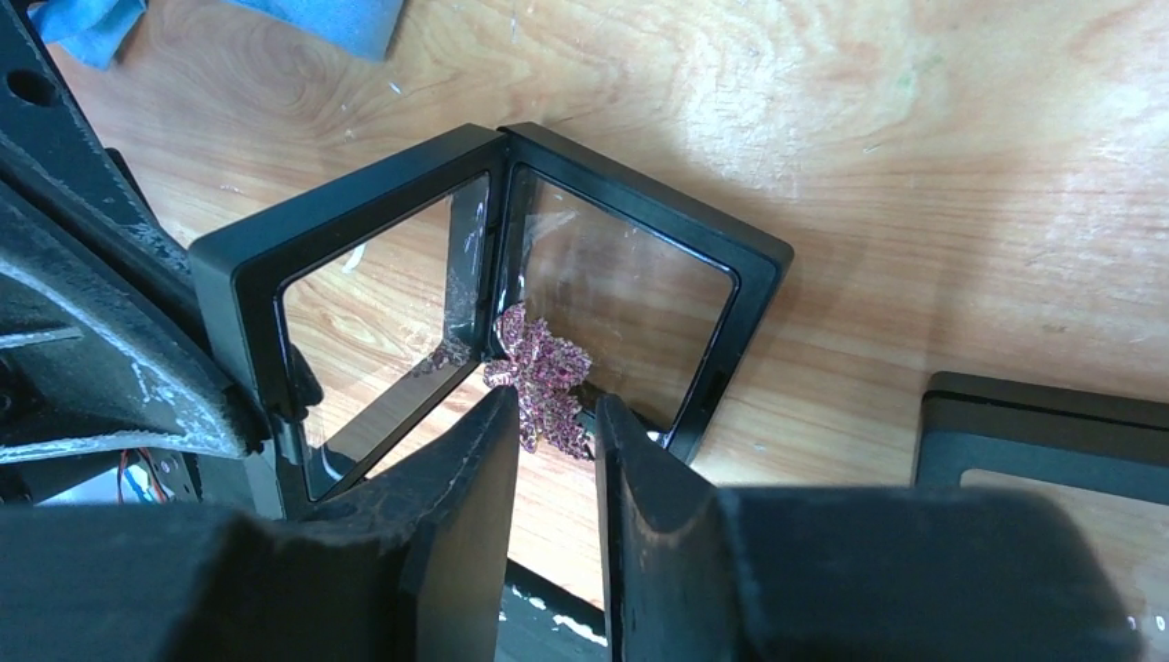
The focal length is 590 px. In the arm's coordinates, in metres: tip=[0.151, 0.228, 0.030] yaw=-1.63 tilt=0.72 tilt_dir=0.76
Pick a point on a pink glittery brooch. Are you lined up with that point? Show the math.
Pink glittery brooch: at (546, 366)
Going straight down, the gripper lands at: (574, 384)
Error right in the picture ~ -0.008 m
Error up in the picture ~ 0.005 m
Picture right, in the arm's axes = (cos(yaw), sin(yaw)) = (cos(-1.63), sin(-1.63)) = (-0.059, -0.998)
Picture up, in the arm's axes = (-sin(yaw), cos(yaw)) = (0.998, -0.059)
Move = error right * picture right + error up * picture up = -0.008 * (-0.059, -0.998) + 0.005 * (0.998, -0.059) = (0.005, 0.008) m
Goal = tip + move = (0.151, 0.228) + (0.005, 0.008) = (0.156, 0.236) m
Distance to move = sqrt(0.005**2 + 0.008**2) = 0.009 m
Lined up (within 0.02 m)? 0.009 < 0.02, so yes
